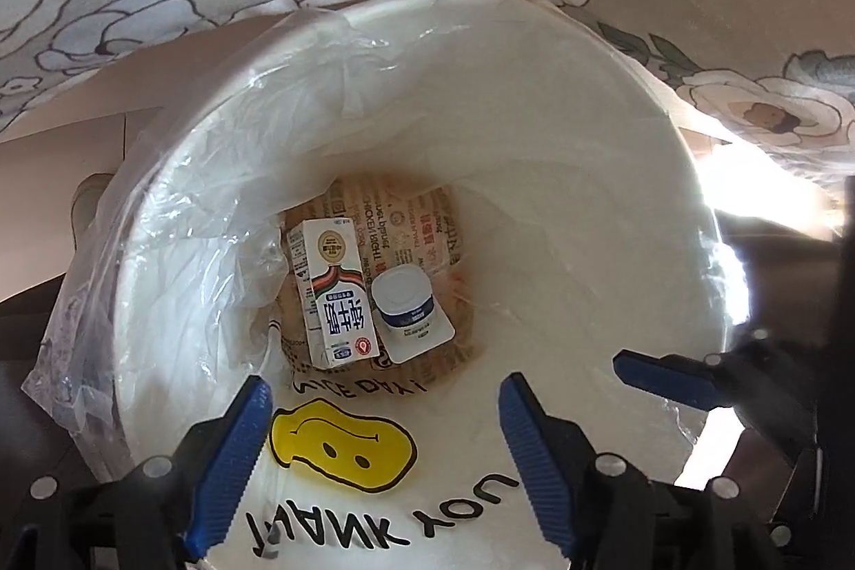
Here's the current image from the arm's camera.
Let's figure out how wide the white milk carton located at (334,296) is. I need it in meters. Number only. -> 0.056
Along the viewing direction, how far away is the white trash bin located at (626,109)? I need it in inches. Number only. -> 5.3
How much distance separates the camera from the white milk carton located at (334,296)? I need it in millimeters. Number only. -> 338
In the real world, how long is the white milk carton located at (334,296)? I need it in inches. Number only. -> 4.7
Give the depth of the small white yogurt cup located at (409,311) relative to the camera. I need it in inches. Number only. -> 13.0
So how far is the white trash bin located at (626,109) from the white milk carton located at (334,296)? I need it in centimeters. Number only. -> 25.6
